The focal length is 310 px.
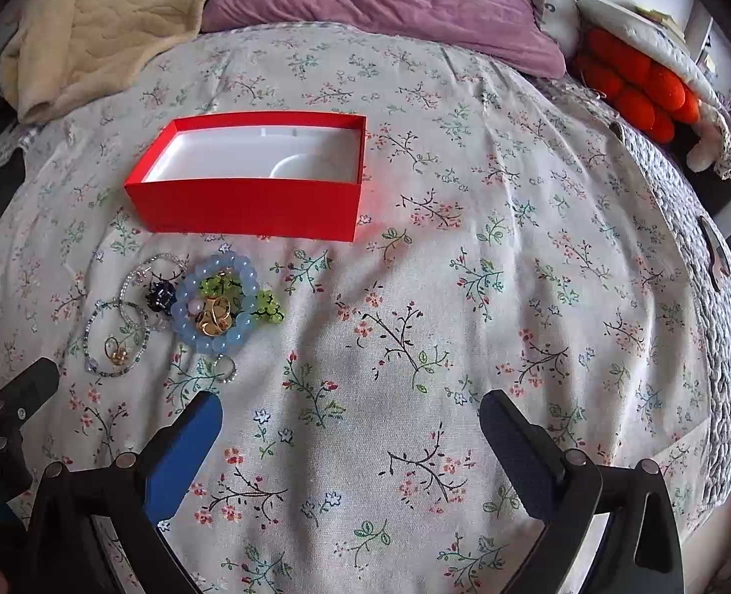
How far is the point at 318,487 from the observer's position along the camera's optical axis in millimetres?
142

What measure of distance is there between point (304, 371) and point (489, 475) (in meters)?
0.132

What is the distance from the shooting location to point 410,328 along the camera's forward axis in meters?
0.197

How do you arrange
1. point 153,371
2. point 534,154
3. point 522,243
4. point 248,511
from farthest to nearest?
point 534,154
point 522,243
point 153,371
point 248,511

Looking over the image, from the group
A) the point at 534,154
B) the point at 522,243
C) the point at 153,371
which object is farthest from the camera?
the point at 534,154

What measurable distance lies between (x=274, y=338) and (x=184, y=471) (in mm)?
121

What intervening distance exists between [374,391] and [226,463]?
0.324ft

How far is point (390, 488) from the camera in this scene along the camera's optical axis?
14.7cm

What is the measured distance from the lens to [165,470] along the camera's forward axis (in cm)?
5.9

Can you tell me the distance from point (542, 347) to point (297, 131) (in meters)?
0.256

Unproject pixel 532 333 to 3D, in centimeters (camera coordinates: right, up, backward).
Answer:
(12.4, -2.6, -20.3)

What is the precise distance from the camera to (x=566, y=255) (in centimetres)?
24.4

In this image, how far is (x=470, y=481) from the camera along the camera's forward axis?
15.1 centimetres

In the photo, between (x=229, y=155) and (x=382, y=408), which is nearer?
(x=382, y=408)

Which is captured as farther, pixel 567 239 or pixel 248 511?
pixel 567 239

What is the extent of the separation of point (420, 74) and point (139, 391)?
0.464 metres

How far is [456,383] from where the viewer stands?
0.183 metres

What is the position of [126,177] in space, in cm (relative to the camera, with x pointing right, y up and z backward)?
(-24.9, 12.9, -23.2)

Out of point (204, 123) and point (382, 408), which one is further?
point (204, 123)

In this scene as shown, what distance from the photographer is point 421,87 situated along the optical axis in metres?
0.332

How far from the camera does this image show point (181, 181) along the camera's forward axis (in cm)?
17.0

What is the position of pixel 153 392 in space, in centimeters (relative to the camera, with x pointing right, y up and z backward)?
(-13.6, -6.0, -15.6)

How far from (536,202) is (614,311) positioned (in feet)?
0.439
